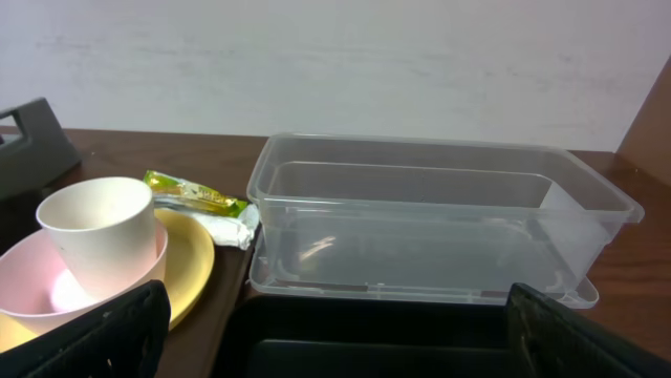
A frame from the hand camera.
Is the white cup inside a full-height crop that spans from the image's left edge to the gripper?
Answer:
Yes.
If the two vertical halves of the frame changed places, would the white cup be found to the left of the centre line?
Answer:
No.
